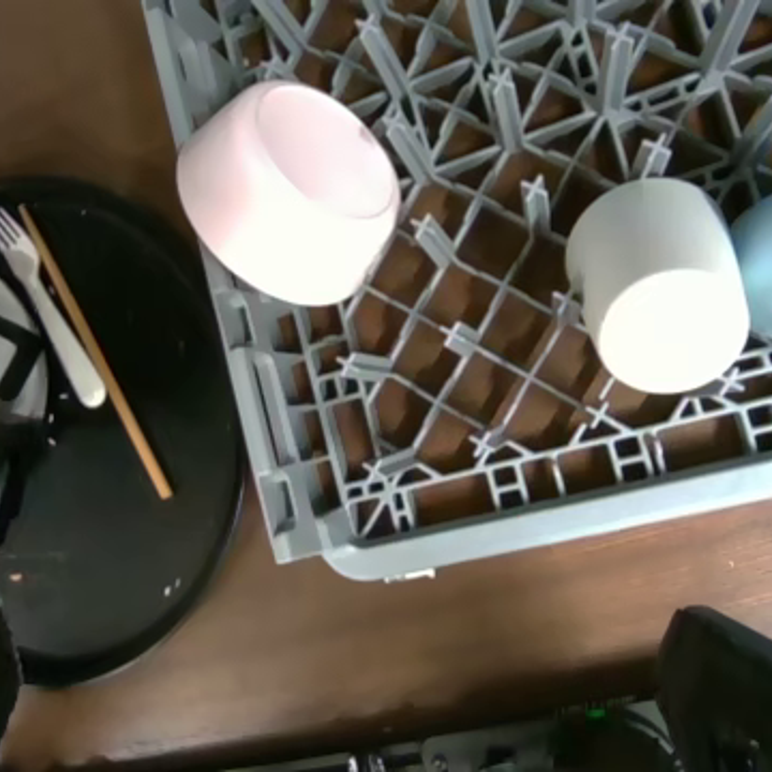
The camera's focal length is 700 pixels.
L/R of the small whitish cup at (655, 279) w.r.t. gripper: right
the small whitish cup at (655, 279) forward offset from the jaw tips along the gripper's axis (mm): 195
